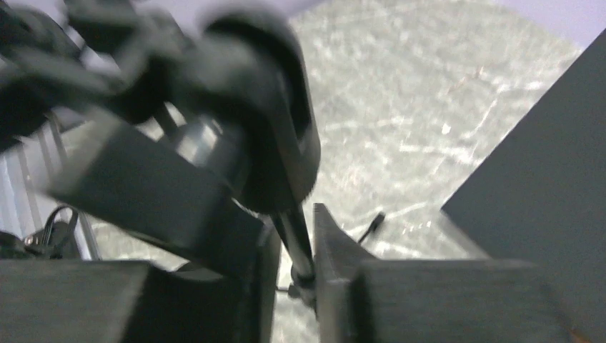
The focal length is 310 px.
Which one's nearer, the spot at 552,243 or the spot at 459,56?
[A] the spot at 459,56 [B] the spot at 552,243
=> B
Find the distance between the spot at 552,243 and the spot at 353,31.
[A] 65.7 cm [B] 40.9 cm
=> B
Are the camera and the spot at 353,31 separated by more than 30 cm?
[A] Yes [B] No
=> A
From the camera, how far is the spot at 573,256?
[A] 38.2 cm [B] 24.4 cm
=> B
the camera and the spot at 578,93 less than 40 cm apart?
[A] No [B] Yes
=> B
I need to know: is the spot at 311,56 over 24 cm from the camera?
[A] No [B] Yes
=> B
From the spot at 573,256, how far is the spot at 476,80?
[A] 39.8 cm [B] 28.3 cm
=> B
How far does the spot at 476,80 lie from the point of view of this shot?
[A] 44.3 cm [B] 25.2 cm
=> A
